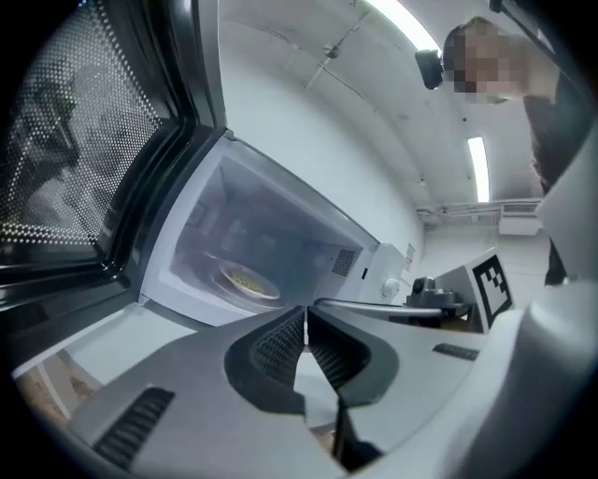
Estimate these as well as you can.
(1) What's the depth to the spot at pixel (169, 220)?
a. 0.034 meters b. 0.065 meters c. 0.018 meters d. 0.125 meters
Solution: d
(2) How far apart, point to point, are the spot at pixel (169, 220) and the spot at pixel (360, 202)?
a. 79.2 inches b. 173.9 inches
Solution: a
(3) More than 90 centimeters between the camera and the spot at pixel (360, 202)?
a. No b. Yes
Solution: b
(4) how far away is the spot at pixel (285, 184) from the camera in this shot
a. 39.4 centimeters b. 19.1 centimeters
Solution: b
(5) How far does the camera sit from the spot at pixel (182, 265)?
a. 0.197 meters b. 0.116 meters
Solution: a
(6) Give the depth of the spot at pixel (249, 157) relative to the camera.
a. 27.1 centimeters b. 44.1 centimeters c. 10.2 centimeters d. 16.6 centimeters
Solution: d
